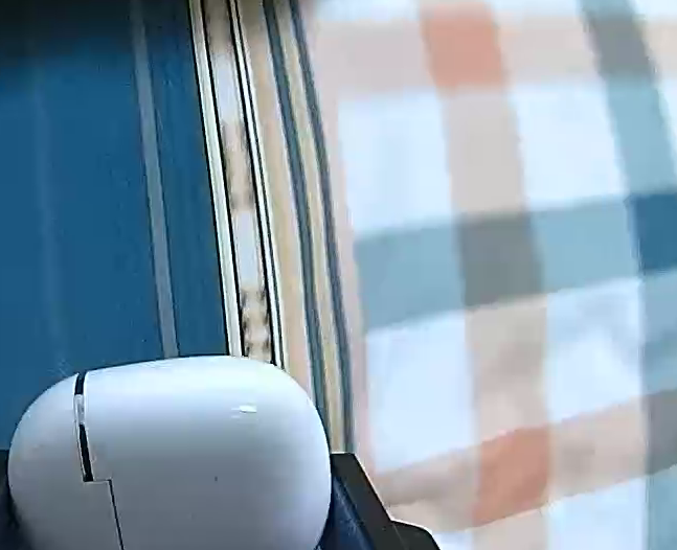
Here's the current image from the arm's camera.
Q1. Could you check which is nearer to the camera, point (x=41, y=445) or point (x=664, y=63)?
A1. Closer: point (x=41, y=445)

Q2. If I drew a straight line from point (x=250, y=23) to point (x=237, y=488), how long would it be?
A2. 0.155 m

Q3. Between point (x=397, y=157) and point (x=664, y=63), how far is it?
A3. Just about 0.133 m.

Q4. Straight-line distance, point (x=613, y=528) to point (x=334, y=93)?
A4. Just about 0.185 m.

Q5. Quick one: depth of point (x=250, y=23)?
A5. I'd say 0.202 m.

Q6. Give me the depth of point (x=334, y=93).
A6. About 0.206 m.

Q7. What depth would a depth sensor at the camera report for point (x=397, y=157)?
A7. The depth is 0.208 m.

